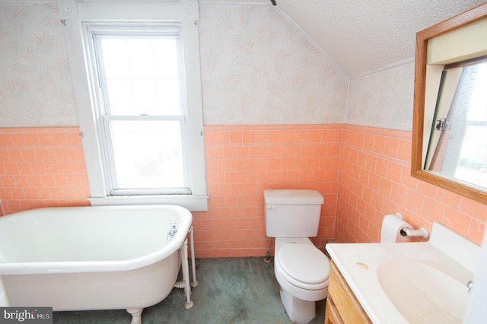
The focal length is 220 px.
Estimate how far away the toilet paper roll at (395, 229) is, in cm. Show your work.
Opposite edges: (381, 228), (413, 228)
Physical span ~ 18.0 cm
Span in the image = 413 - 381 = 32 px
Depth = focal length * physical span / span in the image = 220 * 18.0 / 32 = 123.8 cm
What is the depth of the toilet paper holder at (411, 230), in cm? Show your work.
Opposite edges: (395, 214), (429, 235)
Physical span ~ 20.0 cm
Span in the image = sqrt((429 - 395)**2 + (235 - 214)**2) = 40 px
Depth = focal length * physical span / span in the image = 220 * 20.0 / 40 = 110.0 cm
